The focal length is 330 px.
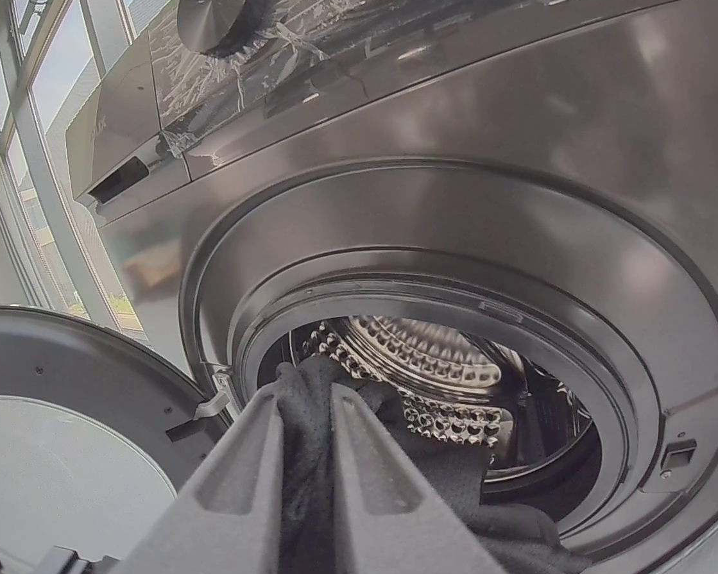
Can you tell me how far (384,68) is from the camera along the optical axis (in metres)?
0.12

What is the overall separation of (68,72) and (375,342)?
6.979ft

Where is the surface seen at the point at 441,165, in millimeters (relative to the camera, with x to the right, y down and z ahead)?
(37, -51, 138)

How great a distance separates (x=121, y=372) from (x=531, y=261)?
12.80 inches

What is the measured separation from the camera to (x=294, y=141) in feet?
0.50

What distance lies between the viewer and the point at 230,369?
312 millimetres

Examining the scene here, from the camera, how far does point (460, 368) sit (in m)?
0.59

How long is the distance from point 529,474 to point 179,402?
35.6 cm

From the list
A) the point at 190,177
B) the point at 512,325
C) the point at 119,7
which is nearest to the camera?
the point at 512,325

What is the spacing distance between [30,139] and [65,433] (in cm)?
277.2

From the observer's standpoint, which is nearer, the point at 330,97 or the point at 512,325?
the point at 330,97

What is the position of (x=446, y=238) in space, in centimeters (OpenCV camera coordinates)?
(4.3, -2.2, 16.2)

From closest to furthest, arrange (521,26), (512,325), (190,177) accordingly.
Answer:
(521,26)
(512,325)
(190,177)

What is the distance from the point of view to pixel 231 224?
21.0 cm

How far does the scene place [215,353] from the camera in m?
0.31

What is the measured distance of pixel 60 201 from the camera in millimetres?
1817

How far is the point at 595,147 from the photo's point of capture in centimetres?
11.0

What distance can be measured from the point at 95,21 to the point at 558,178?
1.59 meters

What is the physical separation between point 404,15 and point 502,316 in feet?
0.47

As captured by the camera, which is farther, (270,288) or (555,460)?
(555,460)

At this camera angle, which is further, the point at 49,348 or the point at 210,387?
the point at 210,387

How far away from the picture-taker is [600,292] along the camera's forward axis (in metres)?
0.14

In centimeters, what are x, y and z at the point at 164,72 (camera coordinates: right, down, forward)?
(-12.0, -13.1, 15.6)
